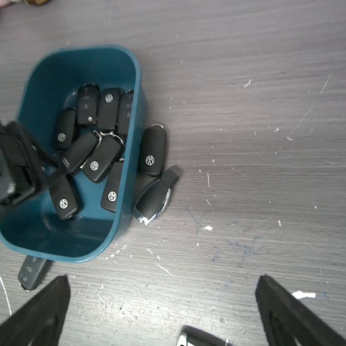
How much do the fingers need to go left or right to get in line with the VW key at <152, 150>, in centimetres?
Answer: 2.5 cm left
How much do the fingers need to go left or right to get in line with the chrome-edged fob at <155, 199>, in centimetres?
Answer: 2.0 cm left
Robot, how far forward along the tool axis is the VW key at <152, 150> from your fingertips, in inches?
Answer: roughly 7.2 in
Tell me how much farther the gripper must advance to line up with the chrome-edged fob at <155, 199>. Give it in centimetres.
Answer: roughly 14.6 cm
